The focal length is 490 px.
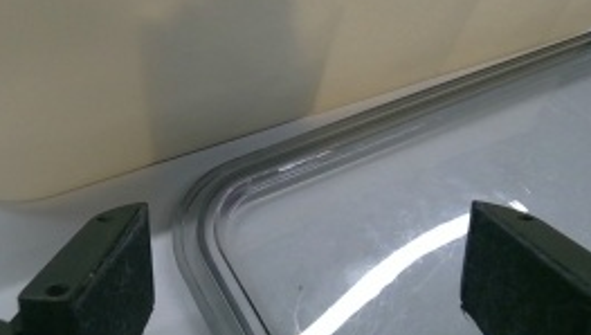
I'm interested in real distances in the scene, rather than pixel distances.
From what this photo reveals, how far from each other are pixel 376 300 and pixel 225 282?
4.2cm

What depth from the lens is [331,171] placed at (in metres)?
0.16

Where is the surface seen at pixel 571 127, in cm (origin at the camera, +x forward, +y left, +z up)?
(19.5, -10.5, 1.5)

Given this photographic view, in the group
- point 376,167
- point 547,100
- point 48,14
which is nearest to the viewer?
point 48,14

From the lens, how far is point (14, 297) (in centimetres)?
11.9

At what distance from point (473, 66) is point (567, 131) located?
1.71 inches

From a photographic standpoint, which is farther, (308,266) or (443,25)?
(443,25)

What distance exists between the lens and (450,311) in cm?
13.5

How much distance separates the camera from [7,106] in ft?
0.36

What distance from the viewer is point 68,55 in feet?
0.35

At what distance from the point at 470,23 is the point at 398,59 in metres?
0.03

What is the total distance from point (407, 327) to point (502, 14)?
12.1 centimetres

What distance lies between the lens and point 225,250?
13.8cm

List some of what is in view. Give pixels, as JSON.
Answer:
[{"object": "clear lid", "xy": [504, 163]}]

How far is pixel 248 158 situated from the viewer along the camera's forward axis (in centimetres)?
15.9

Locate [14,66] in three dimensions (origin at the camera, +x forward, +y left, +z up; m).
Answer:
(0.102, 0.061, 0.022)

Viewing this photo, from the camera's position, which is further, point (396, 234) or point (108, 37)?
point (396, 234)

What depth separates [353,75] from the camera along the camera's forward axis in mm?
168
